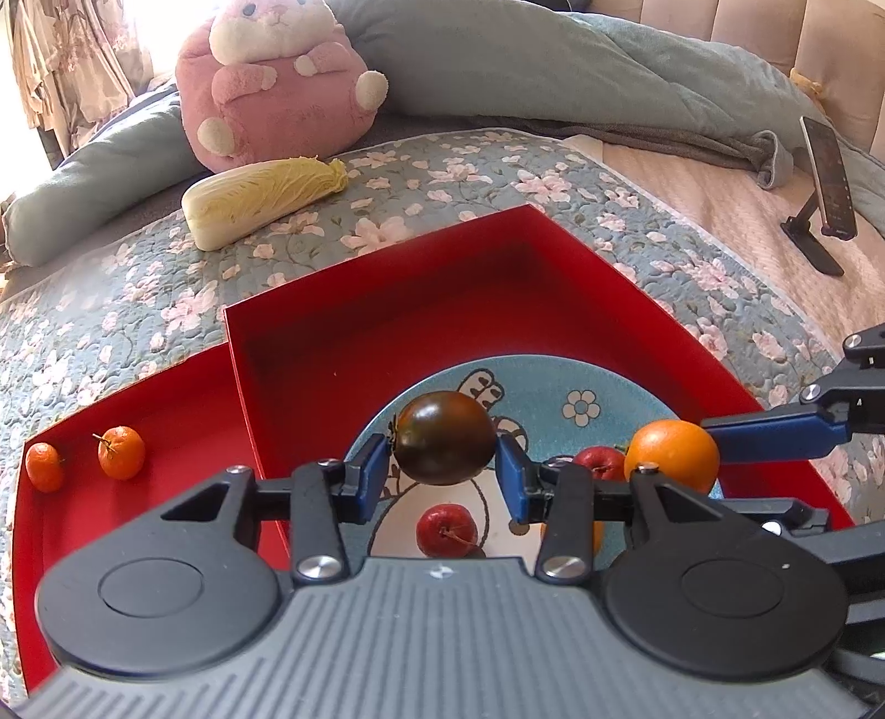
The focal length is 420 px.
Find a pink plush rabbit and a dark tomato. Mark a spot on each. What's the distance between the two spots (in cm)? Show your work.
Pink plush rabbit: pixel (271, 78), depth: about 45.2 cm
Dark tomato: pixel (443, 433), depth: about 14.1 cm
Gap across the image: about 47.2 cm
Depth gap = 45.2 - 14.1 = 31.1 cm
Straight-line distance = sqrt(gap across the image^2 + depth gap^2) = sqrt(47.2^2 + 31.1^2) = 56.5 cm
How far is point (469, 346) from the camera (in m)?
0.29
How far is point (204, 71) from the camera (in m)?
0.44
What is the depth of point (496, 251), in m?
0.31
